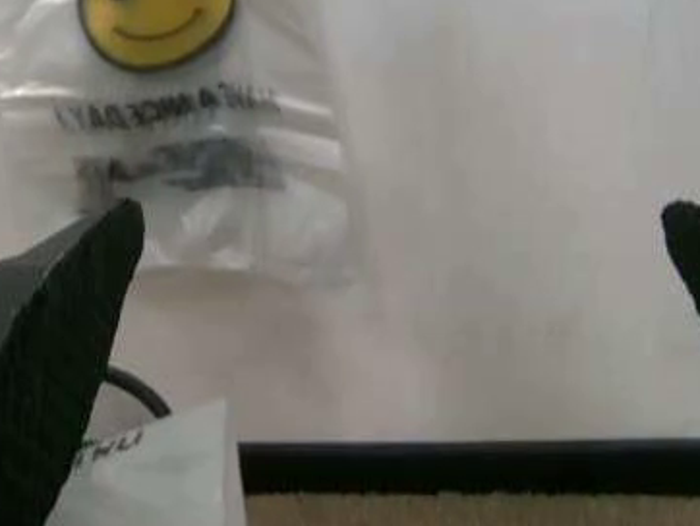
Input: What depth does the camera see the spot at pixel (68,142) at?
Output: 20.6 inches
Input: What depth does the camera see the spot at pixel (644,202) at?
Output: 21.5 inches
Input: What depth does the camera see the spot at pixel (252,422) at?
Output: 26.3 inches
